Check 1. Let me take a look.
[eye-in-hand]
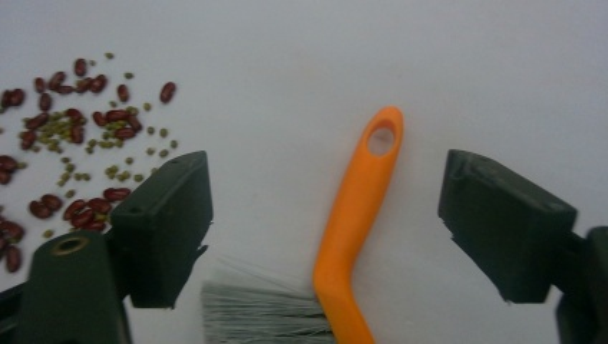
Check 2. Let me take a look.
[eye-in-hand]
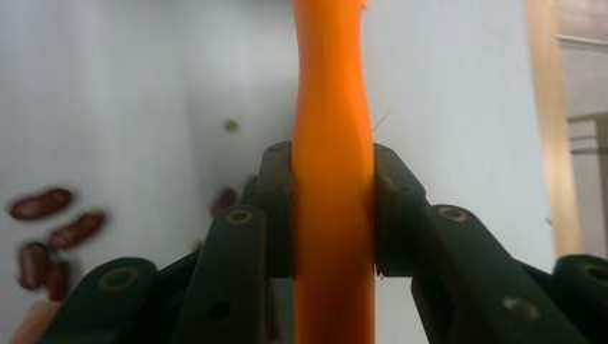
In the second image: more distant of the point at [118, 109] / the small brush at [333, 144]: point at [118, 109]
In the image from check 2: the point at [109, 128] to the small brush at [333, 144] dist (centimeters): 9
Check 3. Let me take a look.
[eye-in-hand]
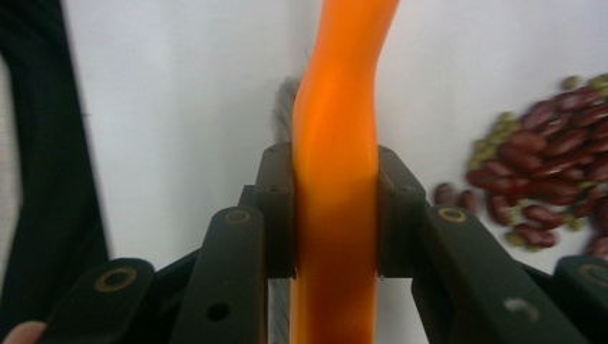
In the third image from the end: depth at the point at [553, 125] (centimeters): 19
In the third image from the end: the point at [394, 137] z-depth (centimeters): 19
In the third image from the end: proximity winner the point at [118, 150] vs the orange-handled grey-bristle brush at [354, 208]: orange-handled grey-bristle brush at [354, 208]
